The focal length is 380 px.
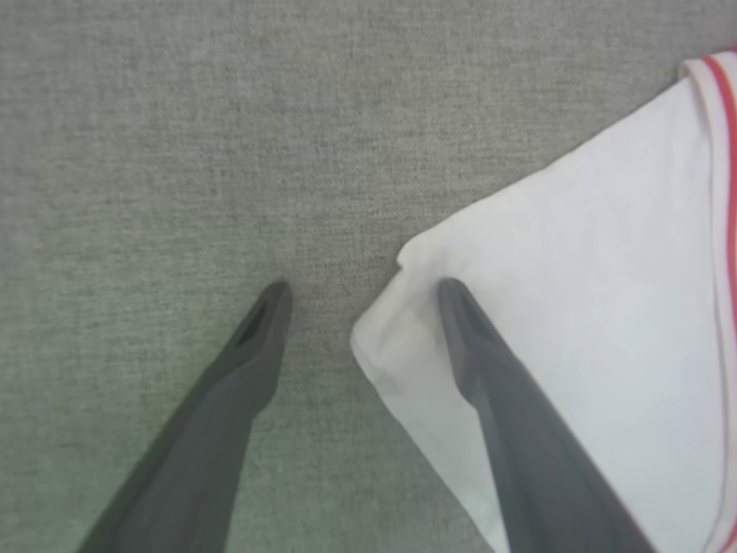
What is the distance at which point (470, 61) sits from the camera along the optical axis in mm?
99

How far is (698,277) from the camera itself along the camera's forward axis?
0.11m

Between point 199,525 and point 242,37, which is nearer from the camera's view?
point 199,525

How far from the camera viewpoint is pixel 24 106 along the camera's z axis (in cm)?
9.2

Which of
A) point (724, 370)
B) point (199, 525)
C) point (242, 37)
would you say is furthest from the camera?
point (724, 370)

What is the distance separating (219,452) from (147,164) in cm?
7.1

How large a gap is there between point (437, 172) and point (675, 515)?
0.450ft

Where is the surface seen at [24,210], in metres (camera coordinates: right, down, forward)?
(-0.086, -0.017, 0.093)

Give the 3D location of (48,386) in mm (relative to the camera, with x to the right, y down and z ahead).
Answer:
(-81, 28, 96)

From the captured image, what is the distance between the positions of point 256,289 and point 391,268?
3.6cm

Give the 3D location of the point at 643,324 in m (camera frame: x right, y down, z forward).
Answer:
(0.082, 0.014, 0.108)

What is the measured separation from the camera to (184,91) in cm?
9.4

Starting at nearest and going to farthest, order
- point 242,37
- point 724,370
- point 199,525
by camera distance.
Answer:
1. point 199,525
2. point 242,37
3. point 724,370

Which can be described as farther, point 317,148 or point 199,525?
point 317,148

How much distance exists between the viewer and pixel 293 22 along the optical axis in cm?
9.5

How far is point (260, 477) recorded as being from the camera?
107 millimetres

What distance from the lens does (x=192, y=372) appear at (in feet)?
0.33

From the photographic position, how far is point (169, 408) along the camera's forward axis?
0.327 feet

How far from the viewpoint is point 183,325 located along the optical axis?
98 millimetres

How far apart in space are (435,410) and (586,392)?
4.6 cm

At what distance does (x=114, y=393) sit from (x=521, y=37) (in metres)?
0.14

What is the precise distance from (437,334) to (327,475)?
5.1 centimetres
